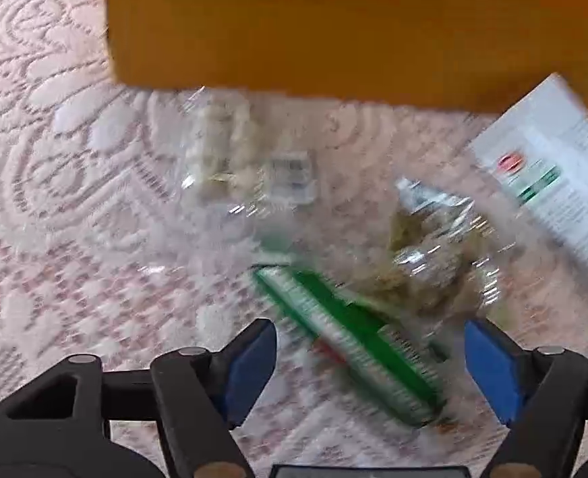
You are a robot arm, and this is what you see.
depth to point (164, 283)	0.18 m
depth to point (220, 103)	0.21 m
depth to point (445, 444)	0.16 m
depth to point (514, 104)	0.25 m
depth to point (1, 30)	0.24 m
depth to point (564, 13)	0.20 m
